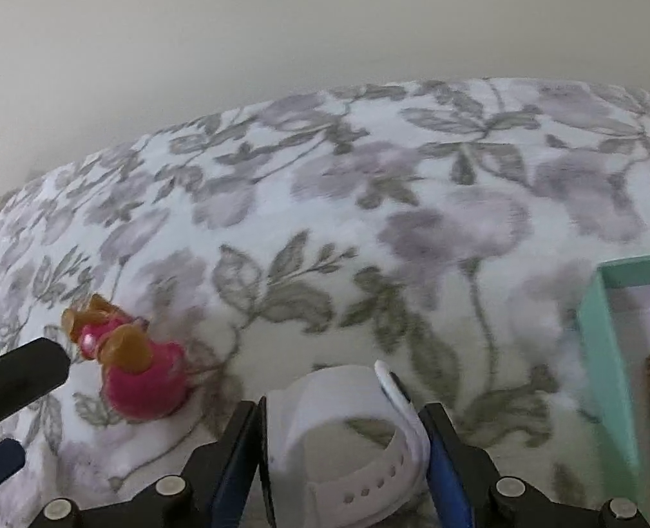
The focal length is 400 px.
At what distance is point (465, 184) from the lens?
0.19m

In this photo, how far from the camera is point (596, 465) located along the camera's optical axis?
98 millimetres

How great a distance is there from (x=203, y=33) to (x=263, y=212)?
0.22 m

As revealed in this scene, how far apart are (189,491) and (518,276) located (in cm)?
14.4

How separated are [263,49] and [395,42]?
11.4cm

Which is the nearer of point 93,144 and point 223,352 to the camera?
point 223,352

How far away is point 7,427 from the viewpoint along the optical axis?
18.2 centimetres

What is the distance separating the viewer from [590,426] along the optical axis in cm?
10.7

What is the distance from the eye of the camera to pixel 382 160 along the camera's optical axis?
0.22 meters

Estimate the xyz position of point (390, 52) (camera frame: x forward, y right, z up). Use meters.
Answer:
(0.295, 0.052, 0.178)

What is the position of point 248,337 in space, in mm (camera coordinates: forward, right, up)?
(173, -34, -32)

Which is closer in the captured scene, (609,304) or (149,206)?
(609,304)

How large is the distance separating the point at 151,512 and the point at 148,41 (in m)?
0.40

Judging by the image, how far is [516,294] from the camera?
14.8 centimetres

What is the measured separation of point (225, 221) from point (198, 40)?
213mm

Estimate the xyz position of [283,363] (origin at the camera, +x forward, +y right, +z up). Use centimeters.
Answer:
(15.9, -1.7, -4.1)

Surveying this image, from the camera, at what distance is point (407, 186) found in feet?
0.66

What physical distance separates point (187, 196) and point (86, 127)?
28.4 cm

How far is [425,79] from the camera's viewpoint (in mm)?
278

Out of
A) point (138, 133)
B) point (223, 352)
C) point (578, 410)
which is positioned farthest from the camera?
point (138, 133)

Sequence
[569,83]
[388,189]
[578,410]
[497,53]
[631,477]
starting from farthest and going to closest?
1. [497,53]
2. [569,83]
3. [388,189]
4. [578,410]
5. [631,477]

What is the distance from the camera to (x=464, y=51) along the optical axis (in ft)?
0.92

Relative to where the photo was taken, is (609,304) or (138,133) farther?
(138,133)
